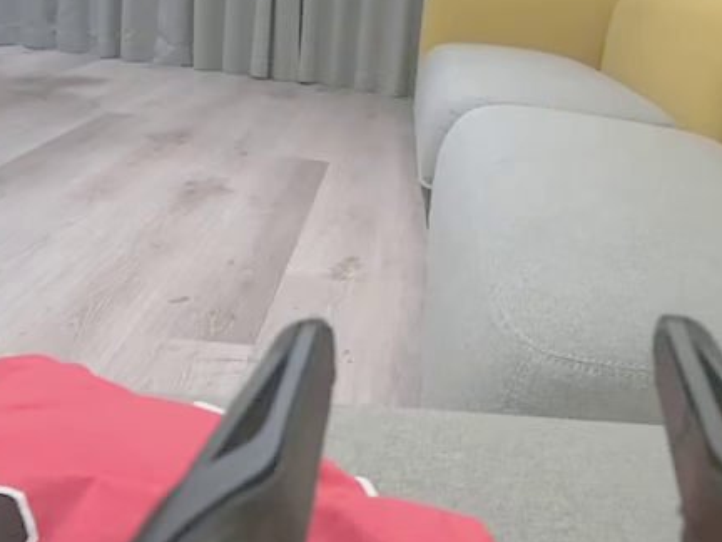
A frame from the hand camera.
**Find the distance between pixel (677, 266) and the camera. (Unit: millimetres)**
Roughly 714 mm.

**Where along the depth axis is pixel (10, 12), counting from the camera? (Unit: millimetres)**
Roughly 3629 mm.

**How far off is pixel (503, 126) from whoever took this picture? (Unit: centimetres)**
Roughly 133.0 cm.

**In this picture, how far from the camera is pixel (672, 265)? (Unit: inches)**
Roughly 28.1 in.

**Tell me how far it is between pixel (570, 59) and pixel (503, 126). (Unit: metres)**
Roughly 1.538 m.

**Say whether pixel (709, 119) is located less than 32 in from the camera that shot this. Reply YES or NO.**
NO.

